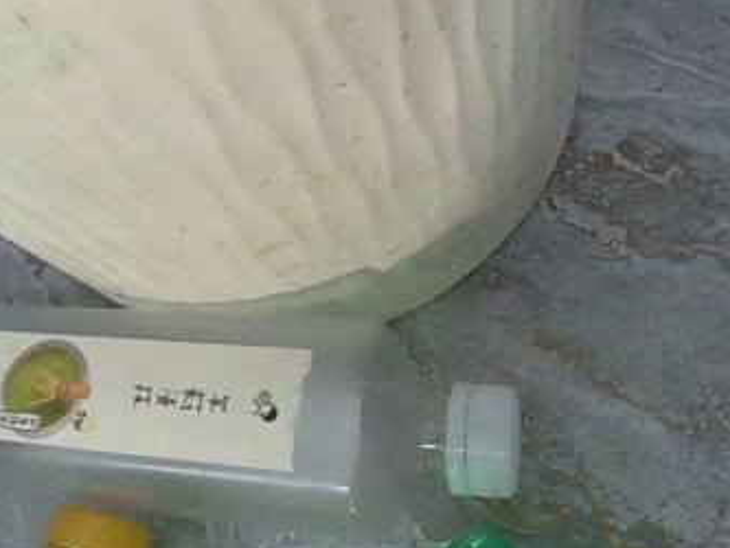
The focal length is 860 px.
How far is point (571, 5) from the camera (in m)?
0.24
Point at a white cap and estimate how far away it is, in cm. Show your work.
Location: (483, 413)
Edge pixels: (482, 384), (482, 496)
Apparent size = 496 - 384 = 112 px
True size: about 2.9 cm
Depth = focal length * true size / apparent size = 860 * 2.9 / 112 = 22.3 cm
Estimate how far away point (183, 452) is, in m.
0.23
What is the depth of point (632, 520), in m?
0.24
